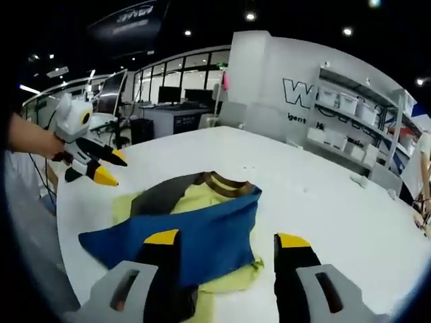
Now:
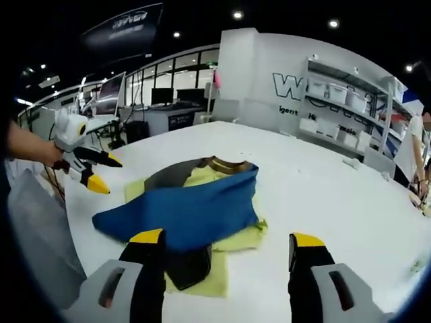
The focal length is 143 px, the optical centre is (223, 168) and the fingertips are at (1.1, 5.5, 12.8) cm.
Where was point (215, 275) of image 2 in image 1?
[200, 317]
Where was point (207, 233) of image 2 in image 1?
[195, 272]
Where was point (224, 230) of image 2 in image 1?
[215, 269]
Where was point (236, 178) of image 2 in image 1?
[235, 203]
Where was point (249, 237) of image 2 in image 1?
[241, 279]
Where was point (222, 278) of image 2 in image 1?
[208, 319]
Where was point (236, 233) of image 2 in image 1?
[227, 274]
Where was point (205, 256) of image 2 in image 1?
[190, 299]
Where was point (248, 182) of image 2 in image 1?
[248, 208]
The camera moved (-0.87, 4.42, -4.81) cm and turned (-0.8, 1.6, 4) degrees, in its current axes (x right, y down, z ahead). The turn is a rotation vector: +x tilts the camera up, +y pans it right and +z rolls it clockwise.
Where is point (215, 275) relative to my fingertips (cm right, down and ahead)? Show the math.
Same point in image 1: (200, 317)
Lens distortion: too large to triangulate
Estimated depth ≈ 15.5 cm
Right of the camera ≈ -1.0 cm
Down from the camera ≈ 14.8 cm
Offset = (right, down, depth) − fingertips = (-1.0, 14.8, 15.5) − (1.1, 5.5, 12.8) = (-2.1, 9.3, 2.7) cm
Between the fingers? no
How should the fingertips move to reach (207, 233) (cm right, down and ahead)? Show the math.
Same point in image 1: (195, 272)
Lens distortion: too large to triangulate
Estimated depth ≈ 20.2 cm
Right of the camera ≈ -2.5 cm
Down from the camera ≈ 10.1 cm
Offset = (right, down, depth) − fingertips = (-2.5, 10.1, 20.2) − (1.1, 5.5, 12.8) = (-3.6, 4.6, 7.4) cm
Between the fingers? no
